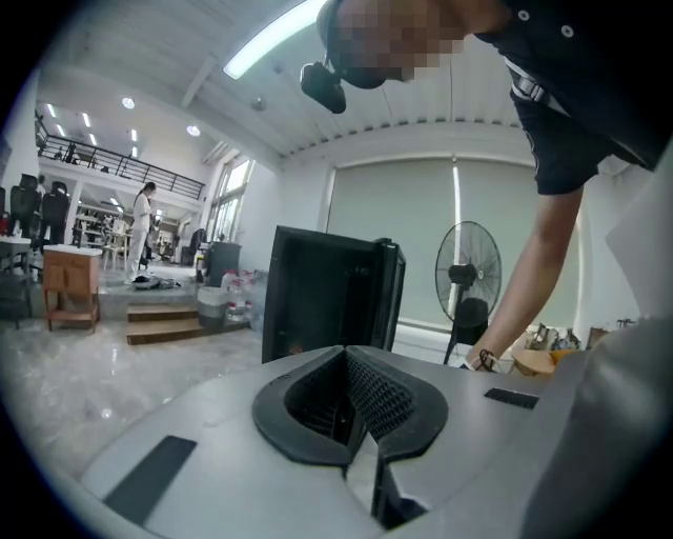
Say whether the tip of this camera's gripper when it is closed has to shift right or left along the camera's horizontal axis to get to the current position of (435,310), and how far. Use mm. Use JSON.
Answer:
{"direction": "right", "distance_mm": 1089}

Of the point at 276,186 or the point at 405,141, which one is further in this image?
the point at 276,186

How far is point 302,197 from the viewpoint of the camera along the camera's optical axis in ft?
6.99

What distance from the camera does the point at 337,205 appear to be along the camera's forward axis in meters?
2.12

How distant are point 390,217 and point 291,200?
1436mm

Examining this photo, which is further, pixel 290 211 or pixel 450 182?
pixel 290 211

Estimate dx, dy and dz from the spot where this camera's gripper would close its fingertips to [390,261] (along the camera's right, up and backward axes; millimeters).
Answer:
(169, 72, -422)

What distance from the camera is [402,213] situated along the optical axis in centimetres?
176.4

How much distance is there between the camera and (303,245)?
0.53 metres

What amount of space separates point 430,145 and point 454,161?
361mm

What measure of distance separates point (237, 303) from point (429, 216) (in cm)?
261.6

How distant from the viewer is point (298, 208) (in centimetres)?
216.1

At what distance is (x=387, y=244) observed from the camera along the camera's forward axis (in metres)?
0.53

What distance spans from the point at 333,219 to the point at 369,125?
1380 millimetres

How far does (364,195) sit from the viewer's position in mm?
1950

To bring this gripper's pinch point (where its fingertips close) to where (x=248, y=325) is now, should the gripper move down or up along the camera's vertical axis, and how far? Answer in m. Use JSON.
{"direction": "down", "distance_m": 0.664}

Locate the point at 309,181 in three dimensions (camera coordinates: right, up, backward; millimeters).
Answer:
(-418, 1215, -2081)

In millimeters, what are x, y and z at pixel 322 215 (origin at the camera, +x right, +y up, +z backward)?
(-229, 706, -2098)

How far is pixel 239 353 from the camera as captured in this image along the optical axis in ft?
3.75

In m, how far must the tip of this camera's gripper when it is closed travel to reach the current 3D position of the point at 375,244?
0.47

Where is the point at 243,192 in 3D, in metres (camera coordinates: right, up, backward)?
(-1.967, 1.542, -2.807)

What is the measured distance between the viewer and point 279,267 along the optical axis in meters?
0.50

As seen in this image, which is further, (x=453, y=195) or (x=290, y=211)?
(x=290, y=211)

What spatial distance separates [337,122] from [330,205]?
126.8 cm

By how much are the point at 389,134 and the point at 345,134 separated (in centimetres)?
60.6
